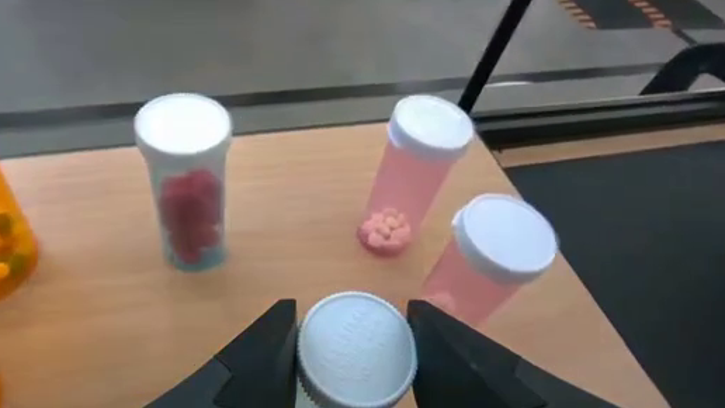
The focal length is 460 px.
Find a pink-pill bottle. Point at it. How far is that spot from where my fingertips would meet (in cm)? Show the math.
Where the fingertips would meet: pixel (354, 320), depth ≈ 11.0 cm
Pink-pill bottle: pixel (430, 125), depth ≈ 14.4 cm
Ahead = object depth − fingertip depth = 14.4 − 11.0 = 3.4 cm
Right of the fingertips ≈ 2.7 cm
Down from the fingertips ≈ -5.5 cm
Total distance = √(ahead² + right² + down²) = √(3.4² + 2.7² + (-5.5)²) = 7.0 cm
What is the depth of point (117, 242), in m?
0.173
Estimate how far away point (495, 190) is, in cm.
22.1
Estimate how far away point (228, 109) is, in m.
1.557
